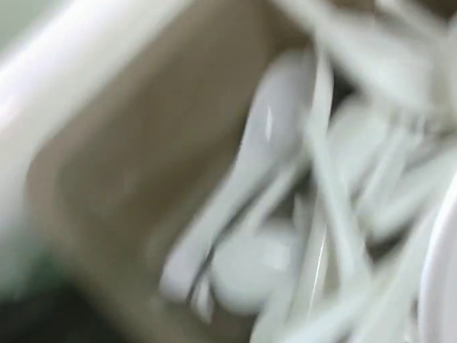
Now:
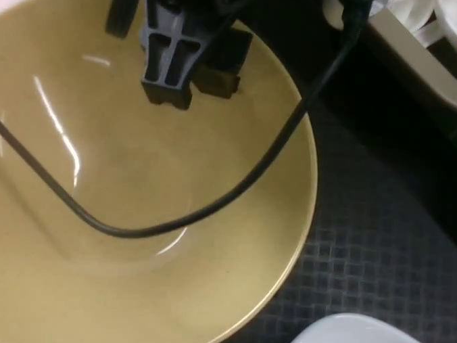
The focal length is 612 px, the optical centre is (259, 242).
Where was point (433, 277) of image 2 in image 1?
out of view
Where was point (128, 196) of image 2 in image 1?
out of view
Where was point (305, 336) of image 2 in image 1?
out of view
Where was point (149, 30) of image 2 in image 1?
out of view
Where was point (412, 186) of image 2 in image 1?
out of view
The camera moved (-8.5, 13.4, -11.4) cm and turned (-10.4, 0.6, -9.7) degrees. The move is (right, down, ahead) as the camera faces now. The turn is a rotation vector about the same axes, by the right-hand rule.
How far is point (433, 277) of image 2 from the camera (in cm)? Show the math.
Same point in image 1: out of view, so can't triangulate
Depth ≈ 41.3 cm
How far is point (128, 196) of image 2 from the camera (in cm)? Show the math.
Same point in image 1: out of view, so can't triangulate
Depth ≈ 40.8 cm
